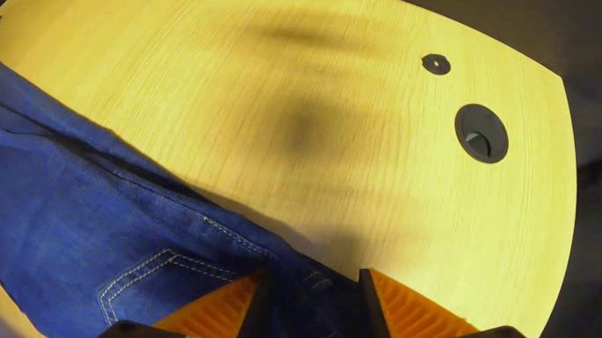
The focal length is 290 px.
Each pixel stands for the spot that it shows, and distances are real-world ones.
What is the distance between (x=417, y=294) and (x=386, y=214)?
0.220 ft

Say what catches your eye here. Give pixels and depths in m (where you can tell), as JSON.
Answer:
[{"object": "stitched back pocket", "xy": [149, 280], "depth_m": 0.135}, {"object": "jeans", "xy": [53, 201]}]

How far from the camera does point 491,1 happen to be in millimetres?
162

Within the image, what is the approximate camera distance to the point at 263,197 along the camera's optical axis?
165mm

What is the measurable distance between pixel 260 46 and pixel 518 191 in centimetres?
24.6

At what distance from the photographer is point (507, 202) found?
176 mm

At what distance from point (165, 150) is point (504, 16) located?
31.3 cm

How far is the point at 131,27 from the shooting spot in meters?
0.193

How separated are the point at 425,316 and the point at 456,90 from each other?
0.638 ft

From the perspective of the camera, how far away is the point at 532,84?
0.700 ft

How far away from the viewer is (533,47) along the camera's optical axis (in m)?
0.192

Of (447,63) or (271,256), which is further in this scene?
(447,63)

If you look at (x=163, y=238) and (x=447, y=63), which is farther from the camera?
(x=447, y=63)

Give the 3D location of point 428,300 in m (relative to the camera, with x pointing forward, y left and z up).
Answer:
(0.103, -0.055, -0.067)

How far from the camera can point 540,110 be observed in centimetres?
20.6

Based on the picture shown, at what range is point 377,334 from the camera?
0.084 m

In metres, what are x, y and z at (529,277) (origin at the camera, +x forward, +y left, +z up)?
(0.160, -0.188, -0.108)
